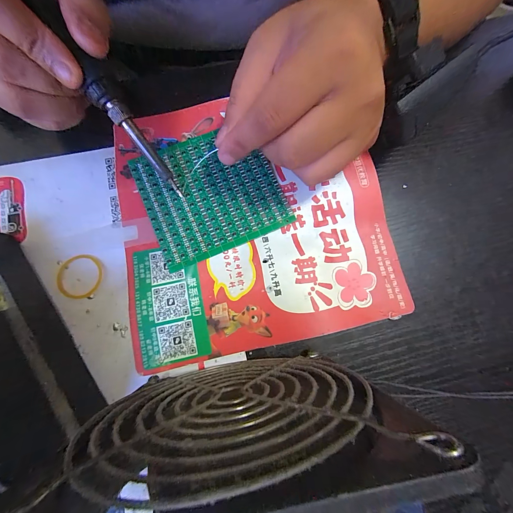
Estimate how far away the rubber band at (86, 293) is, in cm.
16.8
